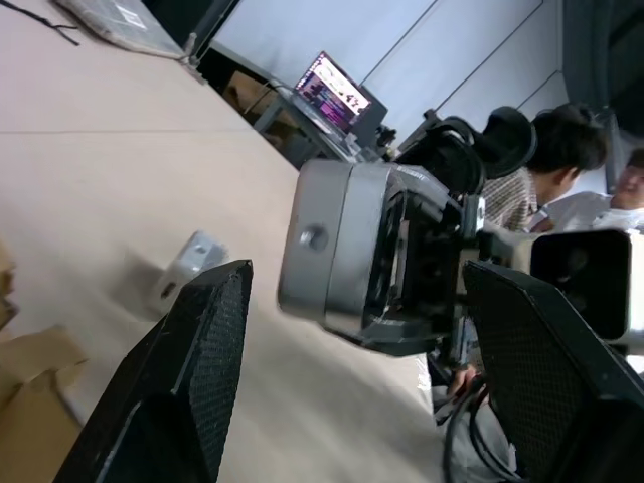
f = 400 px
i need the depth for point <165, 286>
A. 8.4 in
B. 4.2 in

A

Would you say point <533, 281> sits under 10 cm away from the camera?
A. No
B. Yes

B

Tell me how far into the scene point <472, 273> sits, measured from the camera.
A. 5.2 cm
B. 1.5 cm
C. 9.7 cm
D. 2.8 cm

C

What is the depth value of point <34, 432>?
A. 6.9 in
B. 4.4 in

B

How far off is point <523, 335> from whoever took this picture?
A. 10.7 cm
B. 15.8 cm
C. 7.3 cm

C

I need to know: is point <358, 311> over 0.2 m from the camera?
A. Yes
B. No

B

